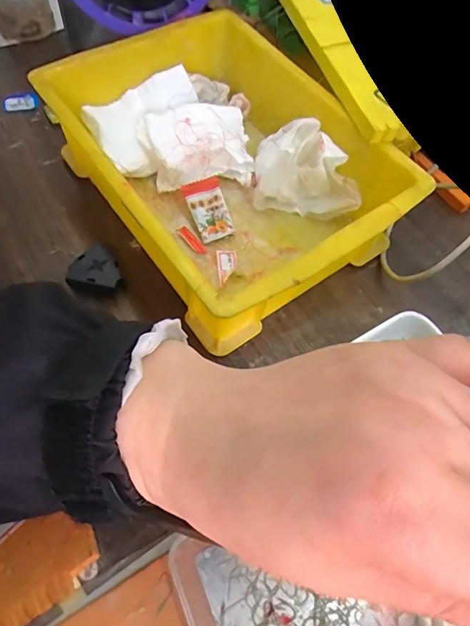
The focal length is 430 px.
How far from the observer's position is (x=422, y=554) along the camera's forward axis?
0.10 meters

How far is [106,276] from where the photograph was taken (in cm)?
29.6

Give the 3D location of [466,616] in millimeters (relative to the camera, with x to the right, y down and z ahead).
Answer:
(66, 86, 123)

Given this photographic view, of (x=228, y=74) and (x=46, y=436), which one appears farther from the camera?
(x=228, y=74)

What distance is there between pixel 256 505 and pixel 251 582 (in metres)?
0.14

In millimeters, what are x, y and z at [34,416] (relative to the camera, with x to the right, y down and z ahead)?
(-70, 36, 151)

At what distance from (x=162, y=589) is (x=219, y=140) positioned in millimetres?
296

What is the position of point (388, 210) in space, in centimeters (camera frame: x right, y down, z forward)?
(9.6, -6.4, 26.9)

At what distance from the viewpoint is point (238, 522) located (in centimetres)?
12.4

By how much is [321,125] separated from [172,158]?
0.12m

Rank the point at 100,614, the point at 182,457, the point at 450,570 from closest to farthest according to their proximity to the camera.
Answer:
the point at 450,570 → the point at 182,457 → the point at 100,614

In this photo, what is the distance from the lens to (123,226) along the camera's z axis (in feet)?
1.09

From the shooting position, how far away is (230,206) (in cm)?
35.1

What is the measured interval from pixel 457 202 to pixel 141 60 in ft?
0.92

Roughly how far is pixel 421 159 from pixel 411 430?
33.8 centimetres

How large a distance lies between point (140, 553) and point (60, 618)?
47mm

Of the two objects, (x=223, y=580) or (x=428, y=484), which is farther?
(x=223, y=580)

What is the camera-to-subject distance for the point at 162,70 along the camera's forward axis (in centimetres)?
35.9

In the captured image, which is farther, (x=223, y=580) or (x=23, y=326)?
(x=223, y=580)

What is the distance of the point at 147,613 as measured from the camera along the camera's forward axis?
0.22 meters

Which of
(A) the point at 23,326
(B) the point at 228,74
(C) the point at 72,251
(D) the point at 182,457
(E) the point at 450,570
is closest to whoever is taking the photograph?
(E) the point at 450,570

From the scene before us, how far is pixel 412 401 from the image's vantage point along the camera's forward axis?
0.12m

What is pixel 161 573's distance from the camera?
229mm
